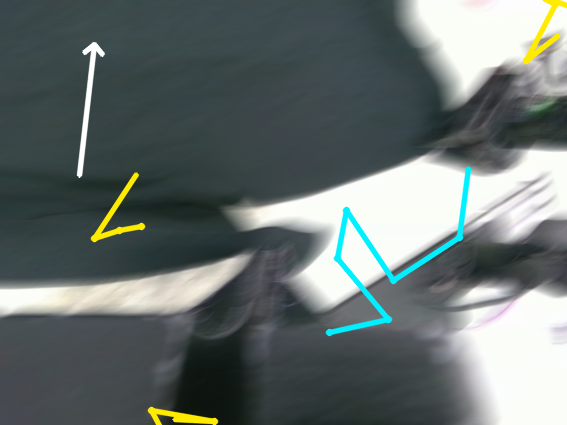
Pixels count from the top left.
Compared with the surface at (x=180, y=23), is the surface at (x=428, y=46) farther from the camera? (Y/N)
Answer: Y.
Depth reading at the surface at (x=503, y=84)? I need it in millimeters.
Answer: 392
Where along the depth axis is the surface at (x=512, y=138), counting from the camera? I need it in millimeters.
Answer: 386
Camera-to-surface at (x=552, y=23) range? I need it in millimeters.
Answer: 562
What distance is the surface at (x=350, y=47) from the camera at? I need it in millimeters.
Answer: 415
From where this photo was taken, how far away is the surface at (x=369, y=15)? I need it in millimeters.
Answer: 436
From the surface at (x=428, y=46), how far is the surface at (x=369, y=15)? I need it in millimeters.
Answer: 110
